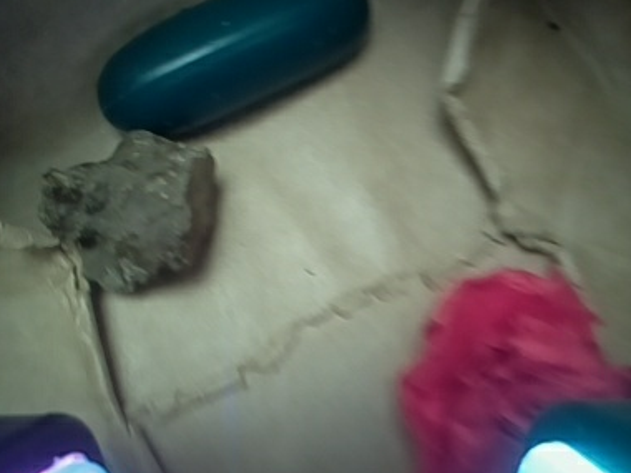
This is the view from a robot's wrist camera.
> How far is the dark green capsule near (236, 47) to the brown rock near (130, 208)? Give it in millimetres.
47 mm.
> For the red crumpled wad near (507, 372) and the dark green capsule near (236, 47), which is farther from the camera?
The dark green capsule.
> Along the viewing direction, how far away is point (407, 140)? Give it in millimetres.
145 mm.
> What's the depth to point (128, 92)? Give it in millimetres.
128 mm.
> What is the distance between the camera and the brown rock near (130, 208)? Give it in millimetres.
113 mm.
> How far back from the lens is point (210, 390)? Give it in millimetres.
125 mm.
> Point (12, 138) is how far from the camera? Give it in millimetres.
133 mm.
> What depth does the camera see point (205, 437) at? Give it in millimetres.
122 mm.
